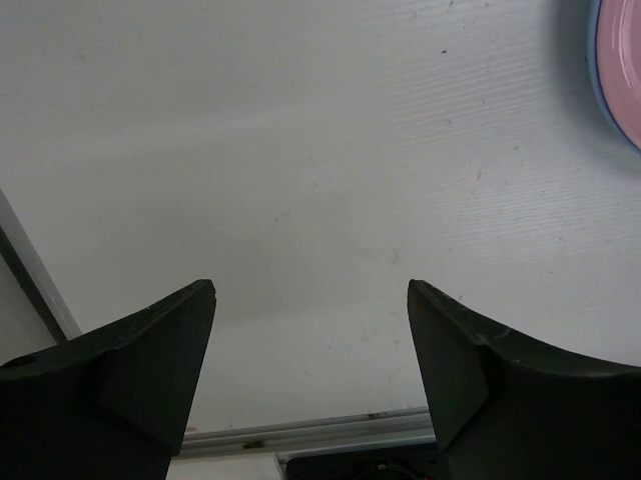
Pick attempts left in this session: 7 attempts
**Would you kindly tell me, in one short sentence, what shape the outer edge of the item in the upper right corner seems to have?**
Its visible edge is curved, as if it were round.

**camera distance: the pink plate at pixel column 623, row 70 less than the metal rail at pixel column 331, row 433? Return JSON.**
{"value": true}

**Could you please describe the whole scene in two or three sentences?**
The camera looks down at a mostly empty, pale surface with a few small dark specks and marks on it. Part of a pink dish with a blue rim shows at the top right. Two dark gripper fingers reach in from the bottom corners.

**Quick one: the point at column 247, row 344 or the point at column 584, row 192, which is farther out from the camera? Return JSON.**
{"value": "point at column 247, row 344"}

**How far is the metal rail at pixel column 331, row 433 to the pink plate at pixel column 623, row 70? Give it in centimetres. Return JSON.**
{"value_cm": 36.9}

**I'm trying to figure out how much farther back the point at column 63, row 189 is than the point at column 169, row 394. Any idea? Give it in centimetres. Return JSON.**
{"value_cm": 18.1}

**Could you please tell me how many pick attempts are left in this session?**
There are 7 attempts left.

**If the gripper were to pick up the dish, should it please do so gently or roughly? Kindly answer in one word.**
Gently

